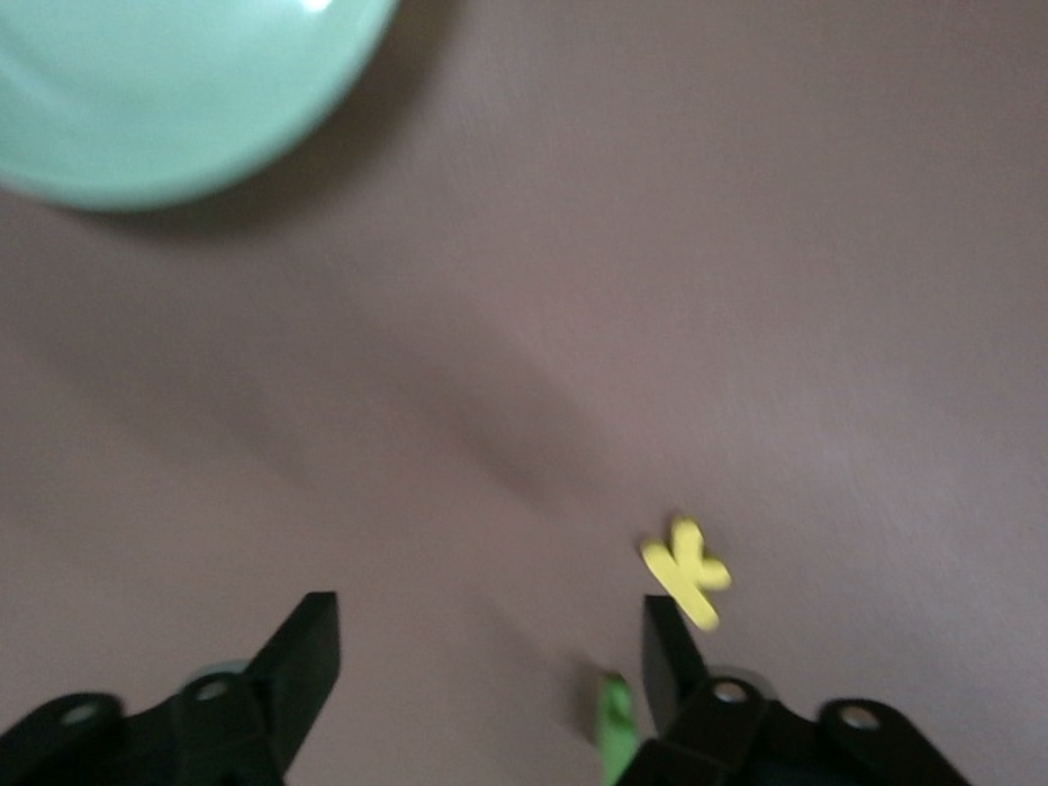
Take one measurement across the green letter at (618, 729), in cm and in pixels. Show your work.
Real size ≈ 1.4 cm
Opposite edges: (596, 729), (637, 729)
Size in pixels = 637 - 596 = 41 px
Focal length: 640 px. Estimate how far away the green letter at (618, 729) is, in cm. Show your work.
Distance from the camera = focal length · real size / size in pixels = 640 · 1.4 / 41 = 21.9 cm
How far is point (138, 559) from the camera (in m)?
0.238
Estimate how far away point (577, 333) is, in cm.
21.1
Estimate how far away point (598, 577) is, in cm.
22.4
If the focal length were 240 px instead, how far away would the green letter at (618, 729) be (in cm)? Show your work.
Distance from the camera = focal length · real size / size in pixels = 240 · 1.4 / 41 = 8.2 cm
